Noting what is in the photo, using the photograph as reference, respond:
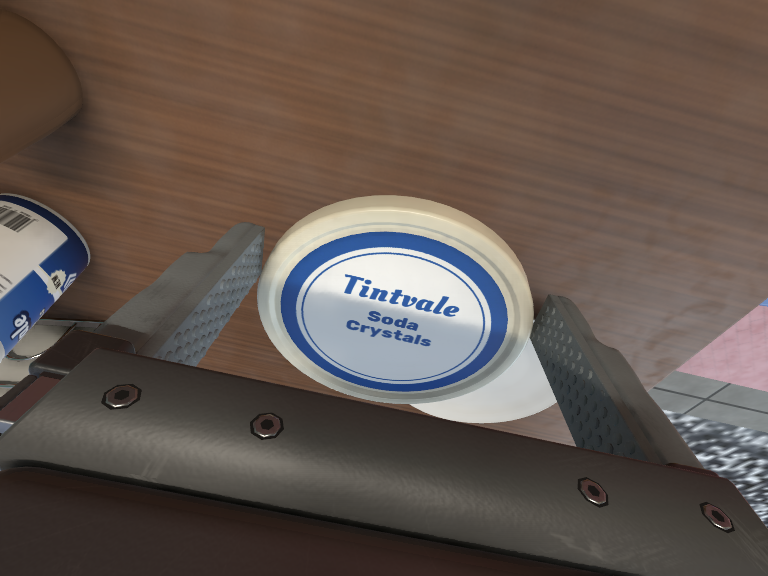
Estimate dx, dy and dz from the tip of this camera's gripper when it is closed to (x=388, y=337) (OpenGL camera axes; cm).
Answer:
(-0.6, -2.3, -1.3)

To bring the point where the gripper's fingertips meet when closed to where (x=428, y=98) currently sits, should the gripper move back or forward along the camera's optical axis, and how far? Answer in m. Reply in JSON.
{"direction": "forward", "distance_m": 0.106}

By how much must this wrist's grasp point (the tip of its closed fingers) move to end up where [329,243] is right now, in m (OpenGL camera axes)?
(-0.026, 0.013, 0.016)

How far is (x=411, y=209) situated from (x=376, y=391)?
10.3 cm

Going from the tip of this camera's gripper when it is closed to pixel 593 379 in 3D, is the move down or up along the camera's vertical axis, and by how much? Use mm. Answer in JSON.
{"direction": "down", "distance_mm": 28}

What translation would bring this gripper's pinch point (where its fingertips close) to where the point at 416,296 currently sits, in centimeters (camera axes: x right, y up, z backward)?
(0.5, -0.5, 0.4)

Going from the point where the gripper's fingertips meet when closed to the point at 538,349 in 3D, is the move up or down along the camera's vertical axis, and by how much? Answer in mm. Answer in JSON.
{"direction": "down", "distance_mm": 25}

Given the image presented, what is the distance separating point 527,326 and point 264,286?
10.2cm

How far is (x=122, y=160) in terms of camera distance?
1.031 feet

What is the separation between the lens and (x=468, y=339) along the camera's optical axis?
0.162 m

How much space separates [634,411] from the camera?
0.328 feet

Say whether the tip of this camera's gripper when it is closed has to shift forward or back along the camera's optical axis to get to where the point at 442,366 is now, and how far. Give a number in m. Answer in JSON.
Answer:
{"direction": "forward", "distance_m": 0.022}

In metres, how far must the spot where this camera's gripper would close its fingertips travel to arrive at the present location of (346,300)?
0.023

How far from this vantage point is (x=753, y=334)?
1.357 metres

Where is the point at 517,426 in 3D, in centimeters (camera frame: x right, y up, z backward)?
(17.6, -18.3, -52.3)

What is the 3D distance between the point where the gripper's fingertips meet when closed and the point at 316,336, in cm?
4.7

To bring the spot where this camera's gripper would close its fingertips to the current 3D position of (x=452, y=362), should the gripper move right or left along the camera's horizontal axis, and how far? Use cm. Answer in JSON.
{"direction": "right", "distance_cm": 2.2}

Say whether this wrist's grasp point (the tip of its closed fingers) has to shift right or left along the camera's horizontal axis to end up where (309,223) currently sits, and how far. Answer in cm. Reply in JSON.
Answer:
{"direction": "left", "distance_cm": 3.2}

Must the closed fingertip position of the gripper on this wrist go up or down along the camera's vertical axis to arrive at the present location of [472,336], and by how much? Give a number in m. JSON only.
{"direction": "down", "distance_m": 0.022}

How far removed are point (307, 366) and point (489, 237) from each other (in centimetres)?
10.3
